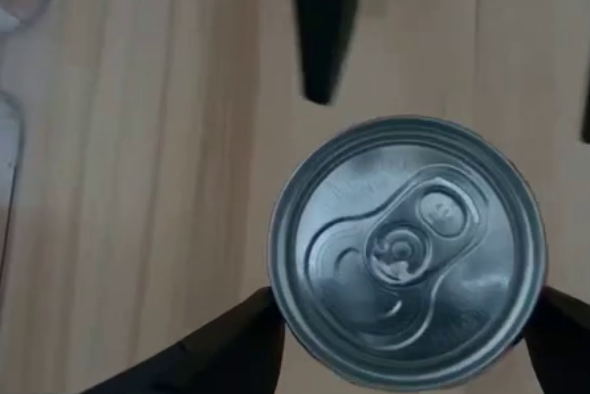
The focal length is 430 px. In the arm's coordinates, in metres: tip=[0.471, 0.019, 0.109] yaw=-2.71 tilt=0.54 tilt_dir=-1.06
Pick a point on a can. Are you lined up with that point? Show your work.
Can: at (406, 254)
Spot straight below the gripper: (397, 307)
Error right in the image ≈ 0.001 m
Error up in the image ≈ 0.011 m
Image right, in the arm's axes = (cos(yaw), sin(yaw)) = (cos(-2.71), sin(-2.71)) = (-0.908, -0.418)
Image up, in the arm's axes = (-sin(yaw), cos(yaw)) = (0.418, -0.908)
Move = error right × image right + error up × image up = 0.001 × (-0.908, -0.418) + 0.011 × (0.418, -0.908) = (0.004, -0.010) m
Target = tip + move = (0.471, 0.019) + (0.004, -0.010) = (0.475, 0.009) m
Length of the move = √(0.004² + (-0.010)²) = 0.011 m
Lined up (within 0.02 m)? 0.011 < 0.02, so yes
